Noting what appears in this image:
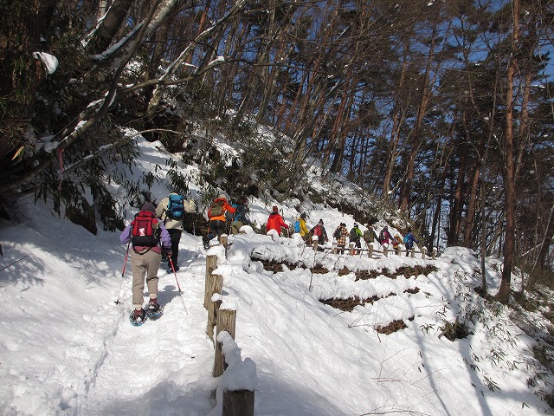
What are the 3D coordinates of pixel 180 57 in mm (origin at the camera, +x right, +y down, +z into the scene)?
(-2025, -3151, 6715)

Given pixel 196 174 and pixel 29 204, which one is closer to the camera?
pixel 29 204

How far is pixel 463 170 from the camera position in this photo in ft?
84.7

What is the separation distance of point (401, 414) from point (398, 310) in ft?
17.7

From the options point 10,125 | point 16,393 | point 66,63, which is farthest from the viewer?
point 66,63

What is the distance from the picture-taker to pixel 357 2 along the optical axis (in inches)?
394

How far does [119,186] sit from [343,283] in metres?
7.26

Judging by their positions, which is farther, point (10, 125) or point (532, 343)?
point (532, 343)

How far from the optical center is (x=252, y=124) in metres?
18.2

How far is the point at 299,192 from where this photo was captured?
717 inches

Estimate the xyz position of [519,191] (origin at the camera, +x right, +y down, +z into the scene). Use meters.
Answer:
(14.82, -1.03, 19.53)

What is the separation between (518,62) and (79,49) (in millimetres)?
15242

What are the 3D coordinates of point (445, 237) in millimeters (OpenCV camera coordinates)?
(24366, 4322, 46312)

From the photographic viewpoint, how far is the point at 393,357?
7.35 meters

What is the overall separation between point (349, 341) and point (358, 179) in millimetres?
25006

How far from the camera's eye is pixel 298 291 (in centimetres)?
711

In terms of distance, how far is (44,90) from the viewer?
541 cm

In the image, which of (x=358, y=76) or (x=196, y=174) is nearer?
(x=358, y=76)

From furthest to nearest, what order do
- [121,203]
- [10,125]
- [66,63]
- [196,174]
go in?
[196,174] → [121,203] → [66,63] → [10,125]

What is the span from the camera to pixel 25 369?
2.95 metres

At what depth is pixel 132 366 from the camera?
137 inches

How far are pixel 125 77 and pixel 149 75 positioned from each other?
1.14 meters

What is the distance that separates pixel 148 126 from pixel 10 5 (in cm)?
928
